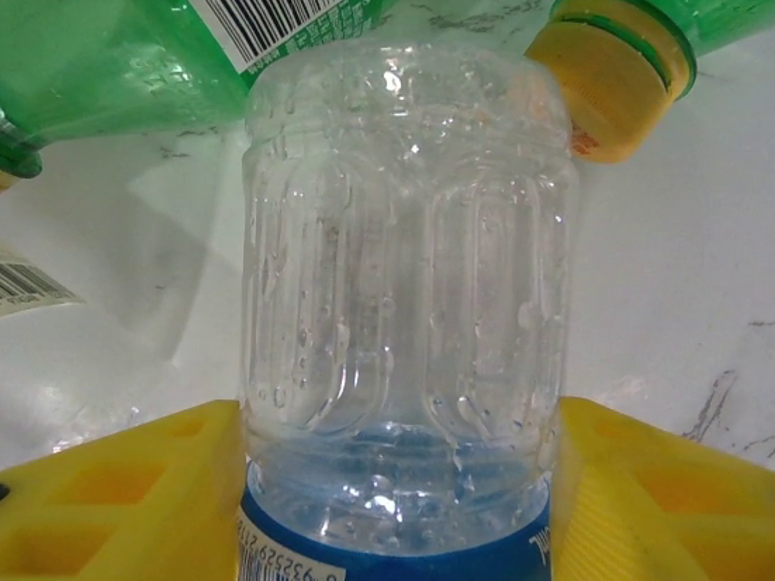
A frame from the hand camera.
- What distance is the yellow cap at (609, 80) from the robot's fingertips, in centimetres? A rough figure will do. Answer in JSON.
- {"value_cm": 8}
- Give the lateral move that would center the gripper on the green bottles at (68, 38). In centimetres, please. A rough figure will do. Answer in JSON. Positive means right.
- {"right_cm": -5}
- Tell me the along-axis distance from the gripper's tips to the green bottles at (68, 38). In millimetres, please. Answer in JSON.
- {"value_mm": 22}
